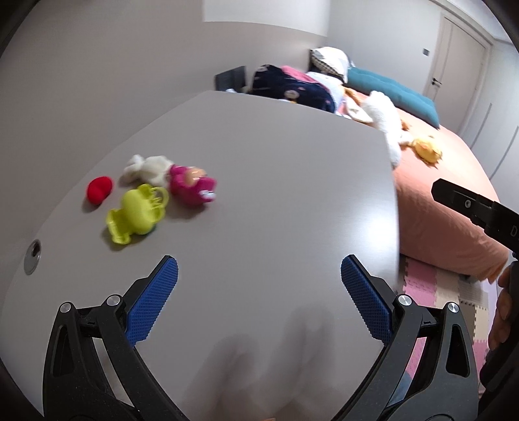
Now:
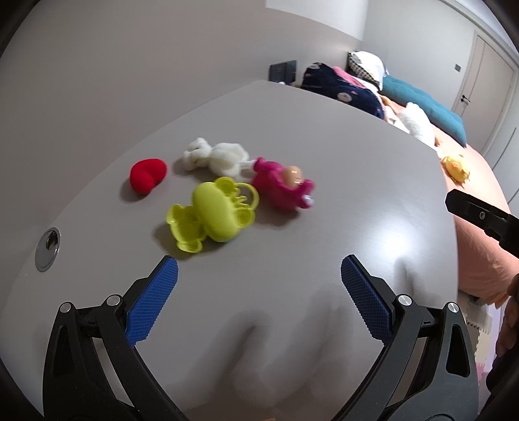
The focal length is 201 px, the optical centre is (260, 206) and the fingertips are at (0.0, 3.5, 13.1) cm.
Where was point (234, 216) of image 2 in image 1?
[148, 213]
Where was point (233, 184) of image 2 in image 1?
[149, 188]
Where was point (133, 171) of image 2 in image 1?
[89, 188]
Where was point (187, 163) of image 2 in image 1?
[126, 176]
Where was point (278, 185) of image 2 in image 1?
[179, 184]
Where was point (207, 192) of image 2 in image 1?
[129, 197]
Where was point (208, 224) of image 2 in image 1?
[130, 221]
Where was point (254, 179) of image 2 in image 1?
[171, 183]
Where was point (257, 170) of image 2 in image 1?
[172, 175]
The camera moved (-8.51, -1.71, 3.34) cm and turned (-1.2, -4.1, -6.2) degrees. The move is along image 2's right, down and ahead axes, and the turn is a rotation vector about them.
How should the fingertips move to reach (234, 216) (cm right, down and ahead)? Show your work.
In image 1: (148, 213)
Lens distortion: too large to triangulate
Depth by eye ≈ 16.7 cm
Right of the camera = (x - centre x) × depth / focal length = (234 - 260) × 16.7 / 201 = -2.2 cm
Down from the camera = (y - centre y) × depth / focal length = (216 - 206) × 16.7 / 201 = 0.8 cm
From the fingertips = (right, down, depth) - fingertips = (-2.2, 0.8, 16.7) - (0.0, 3.5, 13.1) = (-2.2, -2.7, 3.6) cm
Between the fingers? no
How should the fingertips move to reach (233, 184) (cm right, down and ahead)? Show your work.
In image 1: (149, 188)
Lens distortion: too large to triangulate
Depth by eye ≈ 18.2 cm
Right of the camera = (x - centre x) × depth / focal length = (233 - 260) × 18.2 / 201 = -2.4 cm
Down from the camera = (y - centre y) × depth / focal length = (184 - 206) × 18.2 / 201 = -2.0 cm
From the fingertips = (right, down, depth) - fingertips = (-2.4, -2.0, 18.2) - (0.0, 3.5, 13.1) = (-2.4, -5.5, 5.1) cm
Between the fingers? no
